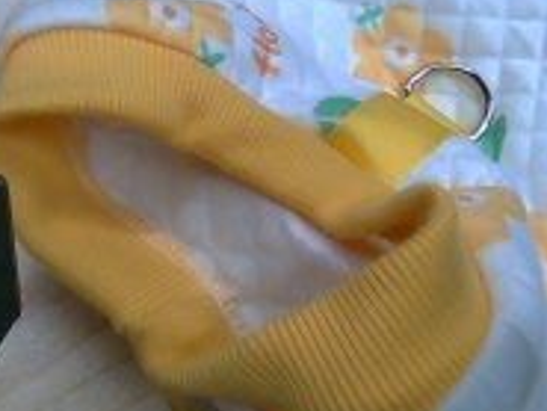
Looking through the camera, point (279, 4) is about 0.178m away.
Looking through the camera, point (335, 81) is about 0.165m away.
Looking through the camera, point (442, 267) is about 0.103m away.
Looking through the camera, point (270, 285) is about 0.135m away.
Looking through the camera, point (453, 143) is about 0.149m away.
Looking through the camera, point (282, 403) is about 0.108m away.
